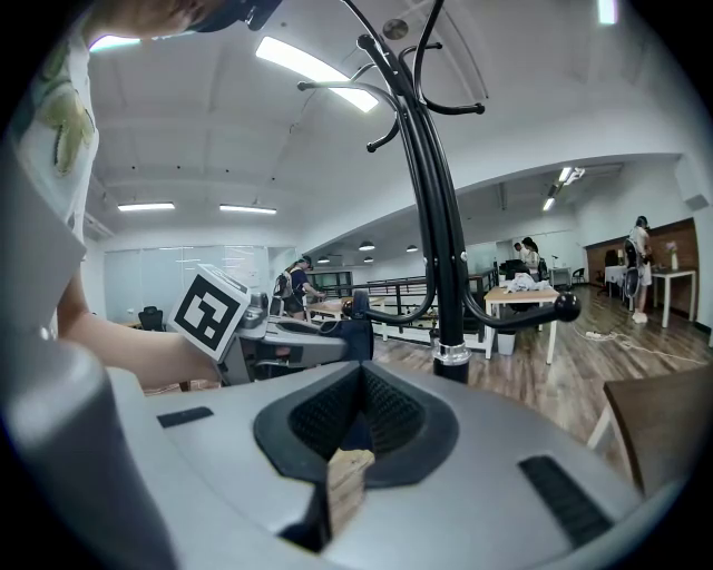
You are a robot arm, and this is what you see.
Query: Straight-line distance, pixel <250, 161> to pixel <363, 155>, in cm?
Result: Roughly 225.2 cm.
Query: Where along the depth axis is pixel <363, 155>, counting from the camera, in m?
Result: Close to 2.618 m.
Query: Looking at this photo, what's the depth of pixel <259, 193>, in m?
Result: I'd estimate 3.593 m.
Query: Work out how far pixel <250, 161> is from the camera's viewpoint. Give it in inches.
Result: Roughly 101.4 in.
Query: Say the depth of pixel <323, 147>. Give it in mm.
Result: Pixel <323, 147> sits about 2528 mm away.
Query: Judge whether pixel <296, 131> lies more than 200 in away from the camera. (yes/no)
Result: No
